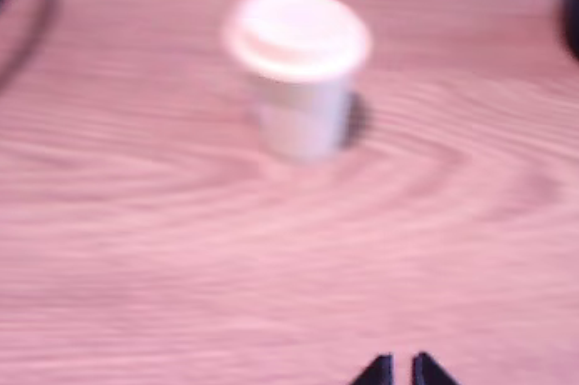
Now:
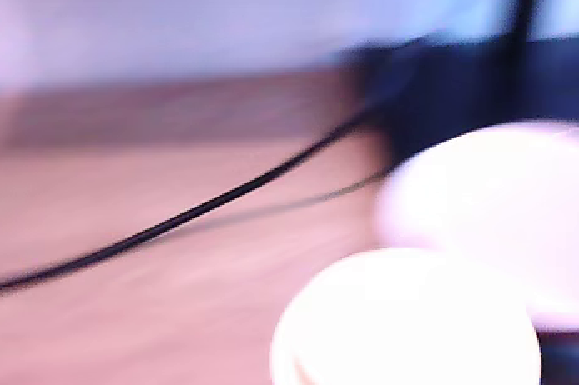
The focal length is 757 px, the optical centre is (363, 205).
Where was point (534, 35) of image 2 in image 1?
out of view
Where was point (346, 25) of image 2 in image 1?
out of view
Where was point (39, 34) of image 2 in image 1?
out of view
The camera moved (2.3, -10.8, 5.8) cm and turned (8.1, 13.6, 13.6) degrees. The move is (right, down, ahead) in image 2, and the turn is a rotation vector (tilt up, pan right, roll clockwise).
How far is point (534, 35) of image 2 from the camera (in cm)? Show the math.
Same point in image 1: out of view, so can't triangulate
Estimated depth ≈ 43.3 cm
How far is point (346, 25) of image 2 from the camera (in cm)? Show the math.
Same point in image 1: out of view, so can't triangulate
Estimated depth ≈ 45.2 cm
